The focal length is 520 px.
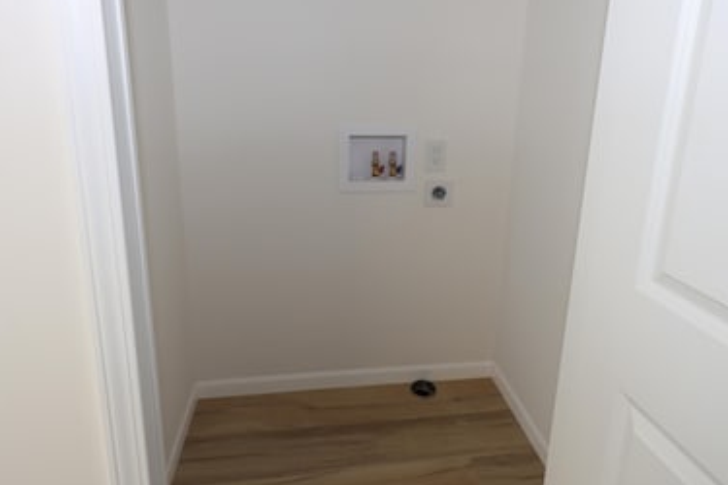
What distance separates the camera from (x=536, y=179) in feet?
6.52

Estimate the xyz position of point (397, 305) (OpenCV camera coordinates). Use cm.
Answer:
(15, 27, 236)

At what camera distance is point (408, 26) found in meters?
1.93

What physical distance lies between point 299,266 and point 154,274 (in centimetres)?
67

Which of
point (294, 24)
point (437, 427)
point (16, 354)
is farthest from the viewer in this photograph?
point (437, 427)

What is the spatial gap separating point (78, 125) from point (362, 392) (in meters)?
1.94

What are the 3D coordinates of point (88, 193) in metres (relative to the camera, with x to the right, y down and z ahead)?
(-0.39, -0.07, 0.75)

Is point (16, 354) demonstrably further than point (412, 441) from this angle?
No

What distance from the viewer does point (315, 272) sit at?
88.9 inches

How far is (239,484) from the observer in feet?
6.48

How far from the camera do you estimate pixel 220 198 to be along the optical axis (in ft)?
6.84

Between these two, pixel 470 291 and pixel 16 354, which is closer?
pixel 16 354

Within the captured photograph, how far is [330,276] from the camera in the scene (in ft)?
7.45

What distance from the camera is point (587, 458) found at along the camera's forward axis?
1060 mm

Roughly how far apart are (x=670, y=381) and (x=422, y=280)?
5.01 feet

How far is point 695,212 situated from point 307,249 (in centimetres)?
164

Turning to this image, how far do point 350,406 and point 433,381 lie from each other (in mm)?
420

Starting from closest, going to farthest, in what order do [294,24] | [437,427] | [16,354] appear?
[16,354], [294,24], [437,427]

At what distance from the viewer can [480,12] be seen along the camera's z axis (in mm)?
1939

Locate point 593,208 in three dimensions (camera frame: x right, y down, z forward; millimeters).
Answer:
(434, -68, 958)

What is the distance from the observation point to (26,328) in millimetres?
848

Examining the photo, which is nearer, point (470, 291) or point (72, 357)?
point (72, 357)

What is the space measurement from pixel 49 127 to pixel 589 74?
151cm
